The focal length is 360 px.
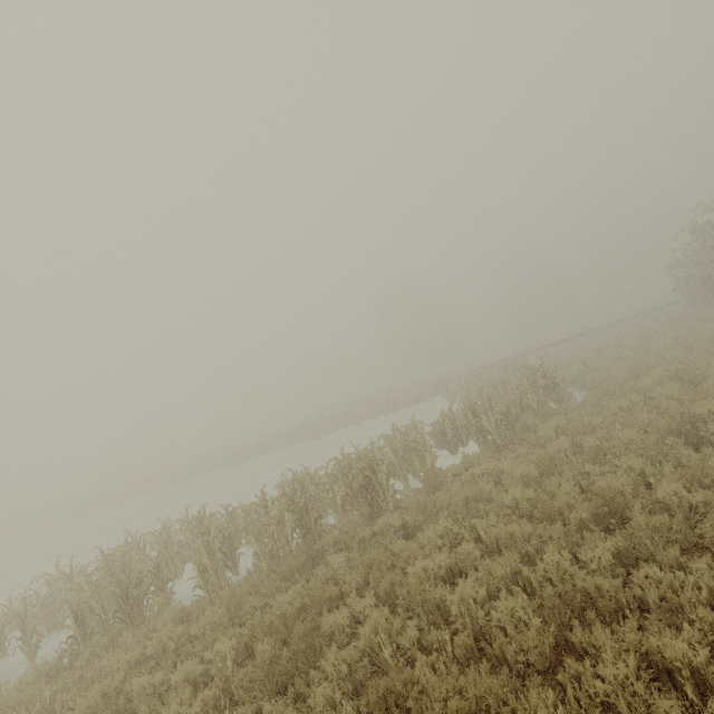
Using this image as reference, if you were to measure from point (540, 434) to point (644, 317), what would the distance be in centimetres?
3224

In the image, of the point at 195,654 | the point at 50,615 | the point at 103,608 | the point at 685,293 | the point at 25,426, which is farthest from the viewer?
the point at 25,426

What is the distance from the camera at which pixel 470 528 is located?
24.1 ft

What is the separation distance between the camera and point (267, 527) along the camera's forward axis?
8.89 metres

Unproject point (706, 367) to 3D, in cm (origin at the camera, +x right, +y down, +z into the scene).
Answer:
(1140, 35, 1164)

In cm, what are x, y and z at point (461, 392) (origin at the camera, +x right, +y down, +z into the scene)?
(682, 230, 2333)

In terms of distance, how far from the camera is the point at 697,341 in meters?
15.6

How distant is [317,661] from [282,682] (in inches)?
22.1

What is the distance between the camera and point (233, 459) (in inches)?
1355

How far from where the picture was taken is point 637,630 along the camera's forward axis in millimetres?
3996

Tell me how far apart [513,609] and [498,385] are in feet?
50.5

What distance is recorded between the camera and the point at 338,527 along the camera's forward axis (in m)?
8.79

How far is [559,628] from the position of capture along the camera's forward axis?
4.37 meters

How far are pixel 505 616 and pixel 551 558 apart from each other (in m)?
1.17

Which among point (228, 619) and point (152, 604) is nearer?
point (228, 619)

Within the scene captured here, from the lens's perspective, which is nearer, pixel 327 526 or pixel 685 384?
pixel 327 526

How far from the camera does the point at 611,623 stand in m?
4.34

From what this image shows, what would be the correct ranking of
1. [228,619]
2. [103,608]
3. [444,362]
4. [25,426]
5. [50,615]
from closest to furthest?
[228,619], [103,608], [50,615], [444,362], [25,426]

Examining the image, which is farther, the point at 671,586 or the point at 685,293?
the point at 685,293
